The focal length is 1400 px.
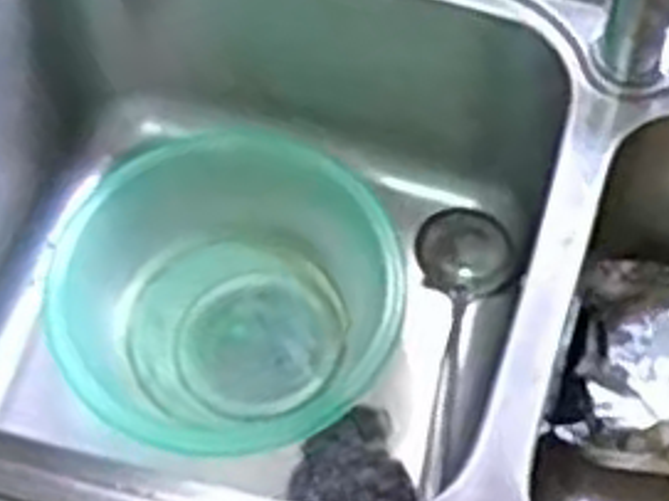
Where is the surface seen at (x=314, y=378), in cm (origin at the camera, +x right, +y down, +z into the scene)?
(-1.2, 8.6, 94.6)

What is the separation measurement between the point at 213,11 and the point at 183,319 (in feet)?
0.682

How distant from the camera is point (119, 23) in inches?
37.51

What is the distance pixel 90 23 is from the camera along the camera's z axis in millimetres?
948

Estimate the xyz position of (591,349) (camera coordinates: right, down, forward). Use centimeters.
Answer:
(16.4, 6.3, 88.0)

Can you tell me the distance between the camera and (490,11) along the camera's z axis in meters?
0.866

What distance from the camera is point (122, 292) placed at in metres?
0.958

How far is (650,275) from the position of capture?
0.904 meters

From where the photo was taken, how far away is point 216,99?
1020mm

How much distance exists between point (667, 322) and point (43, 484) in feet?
1.317

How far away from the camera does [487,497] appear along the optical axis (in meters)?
0.692

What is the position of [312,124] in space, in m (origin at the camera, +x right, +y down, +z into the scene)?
(-0.015, -0.092, 1.039)

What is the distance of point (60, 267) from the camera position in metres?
0.946

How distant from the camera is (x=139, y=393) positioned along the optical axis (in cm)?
94.5
